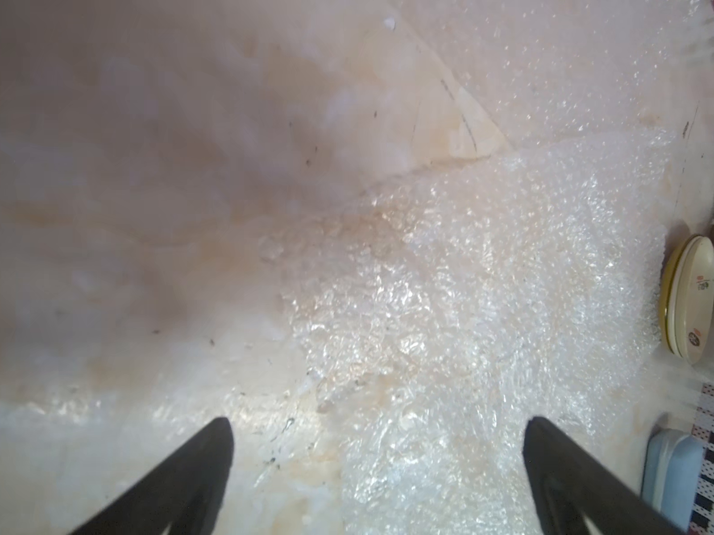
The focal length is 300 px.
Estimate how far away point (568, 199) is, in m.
0.257
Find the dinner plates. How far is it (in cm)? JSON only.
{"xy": [687, 301], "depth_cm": 38.7}
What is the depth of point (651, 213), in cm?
35.0
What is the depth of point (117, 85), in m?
0.106
